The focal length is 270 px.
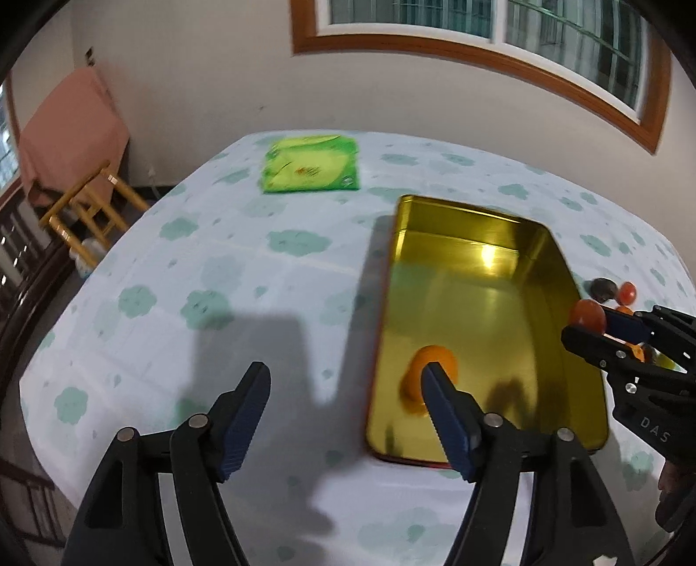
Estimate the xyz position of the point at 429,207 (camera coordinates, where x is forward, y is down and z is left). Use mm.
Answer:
(262, -78, -83)

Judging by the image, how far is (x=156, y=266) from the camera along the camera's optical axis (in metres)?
0.272

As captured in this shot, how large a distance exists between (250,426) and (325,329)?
13.5 cm

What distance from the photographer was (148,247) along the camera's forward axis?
0.297m

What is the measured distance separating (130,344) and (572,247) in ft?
1.839

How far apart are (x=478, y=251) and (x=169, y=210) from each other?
449 millimetres

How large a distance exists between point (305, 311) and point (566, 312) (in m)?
0.242

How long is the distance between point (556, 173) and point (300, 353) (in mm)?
1141

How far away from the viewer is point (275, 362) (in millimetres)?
196

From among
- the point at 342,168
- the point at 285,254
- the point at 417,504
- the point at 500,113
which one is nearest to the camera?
the point at 417,504

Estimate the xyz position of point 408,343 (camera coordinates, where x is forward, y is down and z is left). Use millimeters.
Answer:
(206, 47, -48)

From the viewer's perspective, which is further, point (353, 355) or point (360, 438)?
point (353, 355)

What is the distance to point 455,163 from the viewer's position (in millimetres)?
438

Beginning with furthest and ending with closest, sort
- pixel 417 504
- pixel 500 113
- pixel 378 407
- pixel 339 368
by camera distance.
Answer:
1. pixel 500 113
2. pixel 339 368
3. pixel 378 407
4. pixel 417 504

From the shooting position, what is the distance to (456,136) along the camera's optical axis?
2.802ft

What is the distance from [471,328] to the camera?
0.704 ft

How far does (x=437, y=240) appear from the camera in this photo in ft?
0.932

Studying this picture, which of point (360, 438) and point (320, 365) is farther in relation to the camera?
point (320, 365)

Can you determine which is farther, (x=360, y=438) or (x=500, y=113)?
(x=500, y=113)

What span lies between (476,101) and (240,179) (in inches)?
33.81

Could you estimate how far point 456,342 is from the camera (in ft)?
0.676

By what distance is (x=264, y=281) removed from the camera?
25.2cm

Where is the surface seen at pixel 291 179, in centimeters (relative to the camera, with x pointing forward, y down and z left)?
(33.9, -13.8, 7.5)
